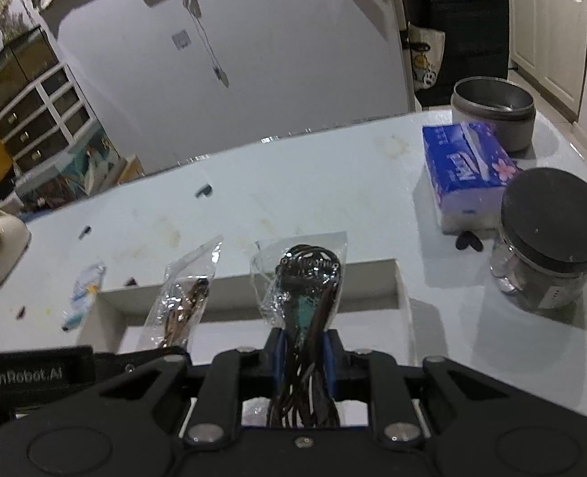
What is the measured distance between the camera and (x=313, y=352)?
12.6 centimetres

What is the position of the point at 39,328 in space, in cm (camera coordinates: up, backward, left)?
(-13.6, -40.5, 40.6)

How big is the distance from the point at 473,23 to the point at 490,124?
0.874m

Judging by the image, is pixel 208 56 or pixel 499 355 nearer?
pixel 499 355

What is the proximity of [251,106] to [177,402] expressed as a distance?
115.6 centimetres

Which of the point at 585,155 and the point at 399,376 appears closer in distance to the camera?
the point at 399,376

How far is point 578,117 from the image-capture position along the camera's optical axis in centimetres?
127.4

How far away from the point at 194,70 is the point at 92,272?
33.58 inches

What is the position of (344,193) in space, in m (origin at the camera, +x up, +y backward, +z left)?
(0.054, -0.390, -0.060)

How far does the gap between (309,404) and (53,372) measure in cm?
9.7

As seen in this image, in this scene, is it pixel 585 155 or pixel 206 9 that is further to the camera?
pixel 585 155

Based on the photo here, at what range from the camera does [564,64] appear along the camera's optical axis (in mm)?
1235

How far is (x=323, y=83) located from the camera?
1.032m

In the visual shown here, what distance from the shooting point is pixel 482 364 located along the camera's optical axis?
0.217 m

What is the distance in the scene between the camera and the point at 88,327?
0.310m

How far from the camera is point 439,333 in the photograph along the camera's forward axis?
24.7 centimetres

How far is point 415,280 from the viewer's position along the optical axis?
286 millimetres

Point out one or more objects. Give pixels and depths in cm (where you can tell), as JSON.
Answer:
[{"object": "shallow white rectangular box", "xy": [403, 297], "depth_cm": 23.4}, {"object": "grey metal pot", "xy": [495, 110], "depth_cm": 31.7}, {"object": "dark-lidded glass jar", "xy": [552, 243]}, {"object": "small blue-white packet", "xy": [84, 297], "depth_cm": 39.9}, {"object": "blue tissue pack", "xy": [466, 176], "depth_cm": 27.1}]
